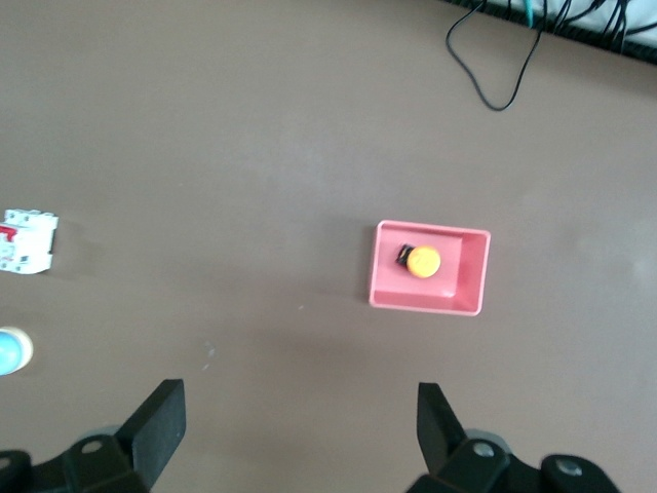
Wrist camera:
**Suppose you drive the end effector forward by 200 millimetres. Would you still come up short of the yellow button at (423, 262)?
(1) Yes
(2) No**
1

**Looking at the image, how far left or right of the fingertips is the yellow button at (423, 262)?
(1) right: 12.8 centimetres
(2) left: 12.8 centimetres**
1

